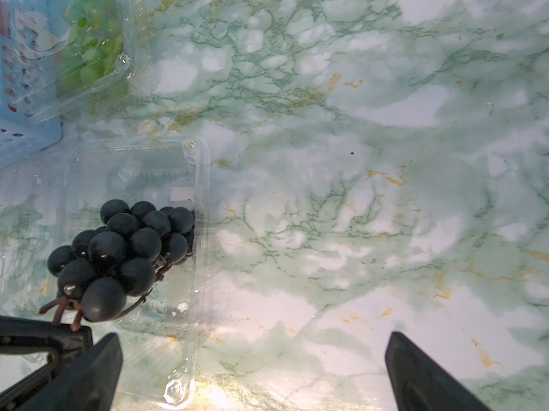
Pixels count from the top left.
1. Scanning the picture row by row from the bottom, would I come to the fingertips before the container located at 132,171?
Yes.
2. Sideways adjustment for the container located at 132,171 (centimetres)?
11.6 cm left to line up with the container located at 132,171.
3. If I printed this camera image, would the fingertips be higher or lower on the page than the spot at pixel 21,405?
The fingertips are higher in the camera image.
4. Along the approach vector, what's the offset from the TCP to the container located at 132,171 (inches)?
Looks like 7.4 in.
